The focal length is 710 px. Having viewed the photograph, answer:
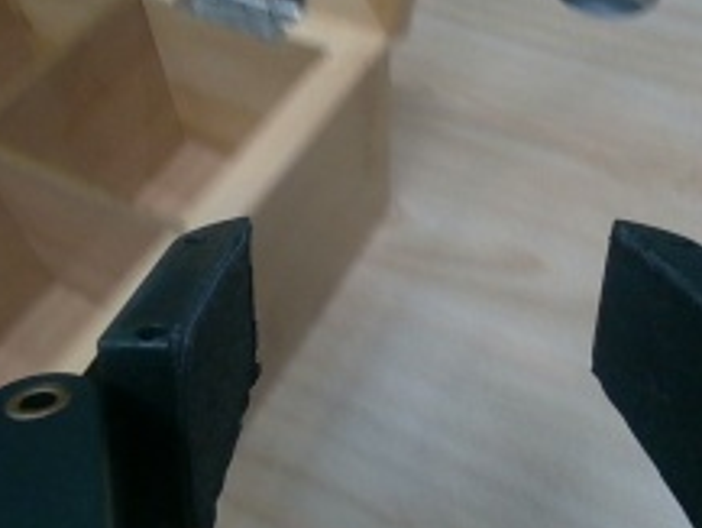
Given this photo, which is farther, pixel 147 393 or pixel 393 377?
pixel 393 377

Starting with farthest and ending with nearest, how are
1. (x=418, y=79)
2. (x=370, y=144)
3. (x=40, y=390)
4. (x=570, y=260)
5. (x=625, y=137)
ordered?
(x=418, y=79) > (x=625, y=137) > (x=570, y=260) > (x=370, y=144) > (x=40, y=390)

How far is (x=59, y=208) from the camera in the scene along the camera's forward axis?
0.579 feet

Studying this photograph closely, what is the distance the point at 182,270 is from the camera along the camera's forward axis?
0.085m

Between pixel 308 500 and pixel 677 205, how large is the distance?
15.9cm

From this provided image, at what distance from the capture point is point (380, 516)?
7.38 inches

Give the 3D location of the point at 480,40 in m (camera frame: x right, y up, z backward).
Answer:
(0.056, 0.096, -0.299)

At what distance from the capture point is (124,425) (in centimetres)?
7.1

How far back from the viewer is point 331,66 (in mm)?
182

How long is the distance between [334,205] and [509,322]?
66mm

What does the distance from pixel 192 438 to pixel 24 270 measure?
0.162 meters

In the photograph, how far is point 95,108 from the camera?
0.693ft

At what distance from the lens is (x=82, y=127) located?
20.9 cm

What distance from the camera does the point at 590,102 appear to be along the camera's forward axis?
0.898 ft

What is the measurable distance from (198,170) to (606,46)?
177 millimetres

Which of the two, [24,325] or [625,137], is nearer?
[24,325]

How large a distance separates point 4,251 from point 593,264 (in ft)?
0.594

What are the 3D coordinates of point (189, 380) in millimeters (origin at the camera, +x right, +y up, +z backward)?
(-16, -12, -71)

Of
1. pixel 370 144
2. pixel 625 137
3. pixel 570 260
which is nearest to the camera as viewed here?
pixel 370 144

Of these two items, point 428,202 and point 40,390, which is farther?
point 428,202

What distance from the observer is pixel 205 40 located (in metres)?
0.208

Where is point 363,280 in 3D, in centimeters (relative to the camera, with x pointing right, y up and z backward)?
(0.4, -0.5, -23.0)

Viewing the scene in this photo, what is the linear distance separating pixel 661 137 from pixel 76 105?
8.08 inches
